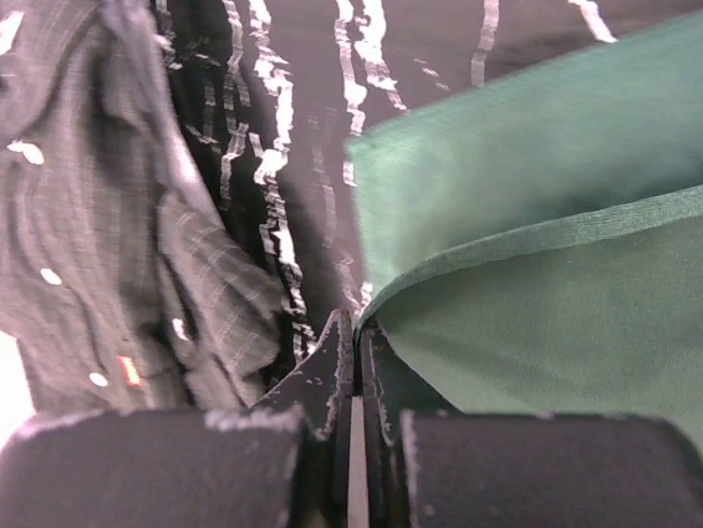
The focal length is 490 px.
Please report the distance between the lens and the spot at pixel (x=202, y=471). Use centimeters.
~3.2 cm.
What's the distance to the spot at pixel (x=612, y=348) from the camera position? Use centimeters.
~12.1 cm.
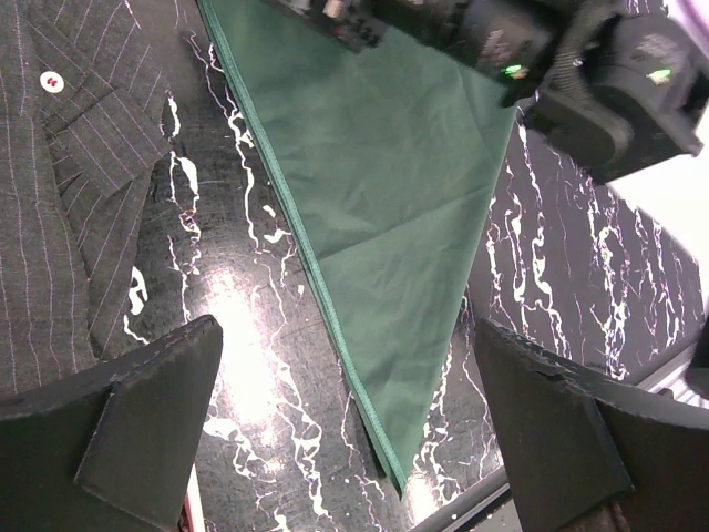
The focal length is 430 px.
Please report the distance between the lens and the spot at pixel (x=349, y=458). Use centimeters.
~38.1 cm.
What's the distance to the spot at pixel (x=350, y=72) from the camera position? Use centimeters.
~37.6 cm.
